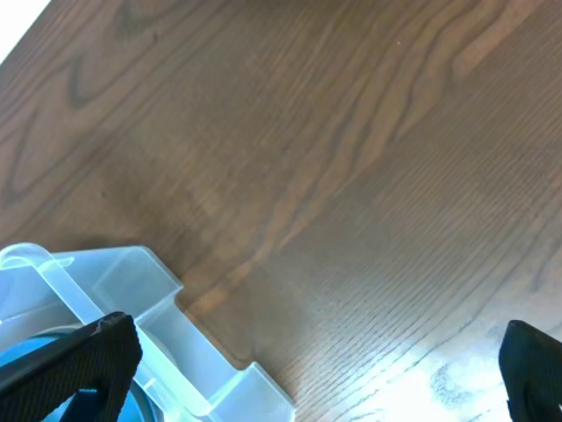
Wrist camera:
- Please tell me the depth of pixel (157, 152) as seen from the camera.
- ~39.7 centimetres.
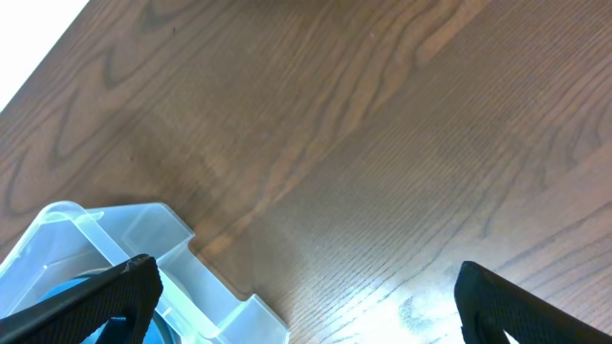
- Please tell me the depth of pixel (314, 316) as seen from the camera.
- ~36.9 centimetres.
